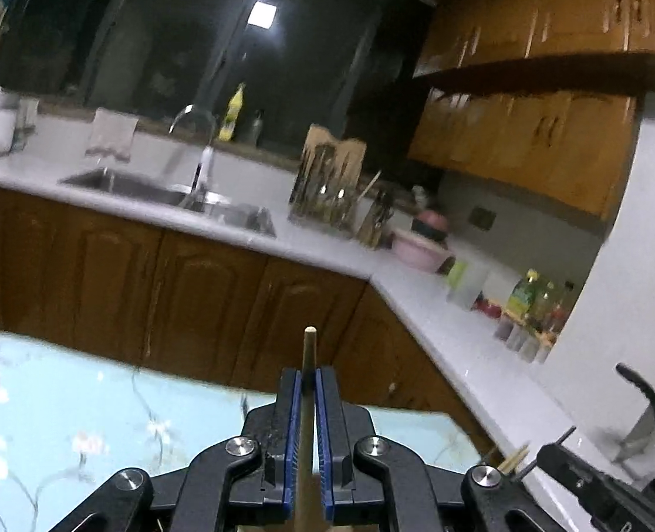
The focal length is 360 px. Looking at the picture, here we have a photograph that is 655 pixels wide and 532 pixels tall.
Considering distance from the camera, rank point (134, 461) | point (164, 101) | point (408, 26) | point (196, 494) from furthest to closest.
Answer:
point (408, 26) > point (164, 101) > point (134, 461) > point (196, 494)

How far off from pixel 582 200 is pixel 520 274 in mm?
543

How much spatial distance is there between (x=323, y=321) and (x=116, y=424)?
0.98 metres

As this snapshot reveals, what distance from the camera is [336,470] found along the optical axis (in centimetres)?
7.1

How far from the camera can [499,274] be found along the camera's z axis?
55.06 inches

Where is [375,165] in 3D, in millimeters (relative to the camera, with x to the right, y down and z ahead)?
(256, -526, 1841)

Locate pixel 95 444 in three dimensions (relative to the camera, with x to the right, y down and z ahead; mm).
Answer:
(-262, 202, 313)

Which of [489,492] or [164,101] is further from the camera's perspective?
[164,101]

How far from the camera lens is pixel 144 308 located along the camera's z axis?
1.14 m

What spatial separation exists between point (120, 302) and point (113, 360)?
0.26 m

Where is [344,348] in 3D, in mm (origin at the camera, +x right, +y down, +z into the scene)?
(66, 306, 1322)

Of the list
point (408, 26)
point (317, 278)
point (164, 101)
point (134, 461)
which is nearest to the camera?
point (134, 461)

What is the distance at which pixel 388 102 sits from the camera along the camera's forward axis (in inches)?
70.02

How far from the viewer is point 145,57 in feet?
4.70

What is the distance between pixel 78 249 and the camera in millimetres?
1005

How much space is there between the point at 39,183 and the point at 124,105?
0.76 metres

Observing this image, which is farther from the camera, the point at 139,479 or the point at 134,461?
the point at 134,461

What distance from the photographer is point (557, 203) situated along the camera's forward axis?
92.0 centimetres

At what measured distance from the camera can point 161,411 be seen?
1.348 feet

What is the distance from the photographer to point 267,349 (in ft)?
4.27

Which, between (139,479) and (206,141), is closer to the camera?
(139,479)

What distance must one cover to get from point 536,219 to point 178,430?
1412 mm

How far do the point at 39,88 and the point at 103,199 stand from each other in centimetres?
112.0
